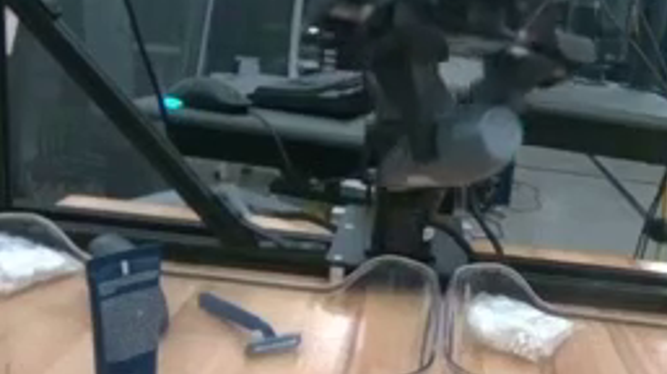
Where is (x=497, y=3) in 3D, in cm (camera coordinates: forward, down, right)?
(49.2, -10.5, 9.5)

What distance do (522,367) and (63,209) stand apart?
472 mm

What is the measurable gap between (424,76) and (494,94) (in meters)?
0.048

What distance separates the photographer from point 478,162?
20.21 inches

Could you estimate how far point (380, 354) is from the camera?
61.0 cm

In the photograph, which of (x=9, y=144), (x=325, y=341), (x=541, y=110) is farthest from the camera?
(x=541, y=110)

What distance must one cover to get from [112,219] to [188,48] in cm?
72.8

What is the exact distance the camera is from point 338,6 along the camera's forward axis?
1.615ft

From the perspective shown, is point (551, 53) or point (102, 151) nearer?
point (551, 53)

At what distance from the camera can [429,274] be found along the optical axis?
0.728 metres

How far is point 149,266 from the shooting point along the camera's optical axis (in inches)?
18.32

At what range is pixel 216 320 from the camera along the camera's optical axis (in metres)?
0.650

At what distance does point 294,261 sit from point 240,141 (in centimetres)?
45.1

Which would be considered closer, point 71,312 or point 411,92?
point 411,92

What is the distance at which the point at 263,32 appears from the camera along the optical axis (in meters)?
1.865

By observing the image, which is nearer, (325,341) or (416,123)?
(416,123)

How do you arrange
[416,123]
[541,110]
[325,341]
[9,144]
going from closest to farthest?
[416,123]
[325,341]
[9,144]
[541,110]

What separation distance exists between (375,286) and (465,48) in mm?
301

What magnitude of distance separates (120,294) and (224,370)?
0.141 metres

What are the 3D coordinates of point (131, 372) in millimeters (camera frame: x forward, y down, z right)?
(457, 98, -104)

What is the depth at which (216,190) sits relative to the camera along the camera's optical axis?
2.578ft

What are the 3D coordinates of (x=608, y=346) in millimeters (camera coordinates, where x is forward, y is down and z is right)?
(650, 128, 222)

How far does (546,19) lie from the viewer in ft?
1.679
